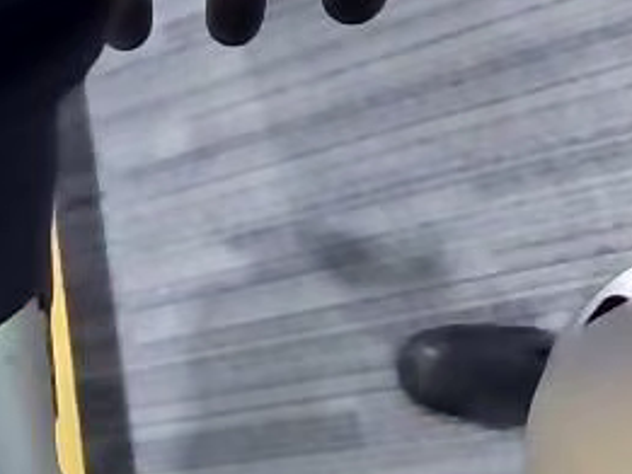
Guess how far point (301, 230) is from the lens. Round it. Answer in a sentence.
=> The scene depth at point (301, 230) is 66 centimeters.
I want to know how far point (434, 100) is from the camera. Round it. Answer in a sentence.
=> Point (434, 100) is at a depth of 66 centimeters.
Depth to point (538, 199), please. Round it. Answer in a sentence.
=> The scene depth at point (538, 199) is 63 centimeters.
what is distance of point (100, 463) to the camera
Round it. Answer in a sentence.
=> The camera is separated from point (100, 463) by 66 centimeters.
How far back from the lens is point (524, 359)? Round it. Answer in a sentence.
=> The camera is separated from point (524, 359) by 60 centimeters.
